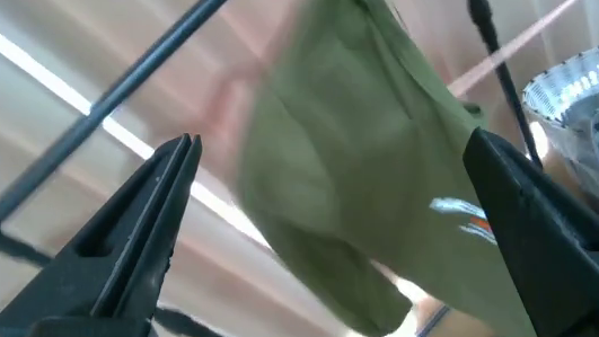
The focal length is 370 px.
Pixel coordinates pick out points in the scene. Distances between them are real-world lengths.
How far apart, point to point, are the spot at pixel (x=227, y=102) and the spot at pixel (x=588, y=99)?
0.869 metres
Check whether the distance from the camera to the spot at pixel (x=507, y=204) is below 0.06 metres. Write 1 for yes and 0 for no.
0
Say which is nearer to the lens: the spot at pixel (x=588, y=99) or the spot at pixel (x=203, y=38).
The spot at pixel (x=203, y=38)
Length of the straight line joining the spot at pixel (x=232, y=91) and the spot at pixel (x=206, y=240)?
0.311 metres
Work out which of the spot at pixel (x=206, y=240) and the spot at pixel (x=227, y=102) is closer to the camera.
The spot at pixel (x=227, y=102)
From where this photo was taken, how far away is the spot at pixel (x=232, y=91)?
0.651 metres
